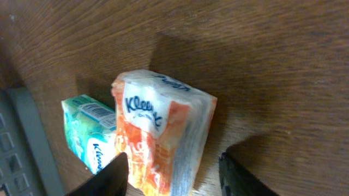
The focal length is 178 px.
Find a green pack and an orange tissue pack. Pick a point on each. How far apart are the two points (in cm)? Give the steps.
Green pack: pixel (90, 128), depth: about 12.1 cm
Orange tissue pack: pixel (158, 130), depth: about 7.9 cm
Offset in the image plane: about 5.1 cm
Depth offset = 12.1 - 7.9 = 4.2 cm
Total distance = sqrt(offset in the image plane^2 + depth offset^2) = sqrt(5.1^2 + 4.2^2) = 6.6 cm
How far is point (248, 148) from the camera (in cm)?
8.7
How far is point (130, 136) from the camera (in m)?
0.095
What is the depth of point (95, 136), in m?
0.119
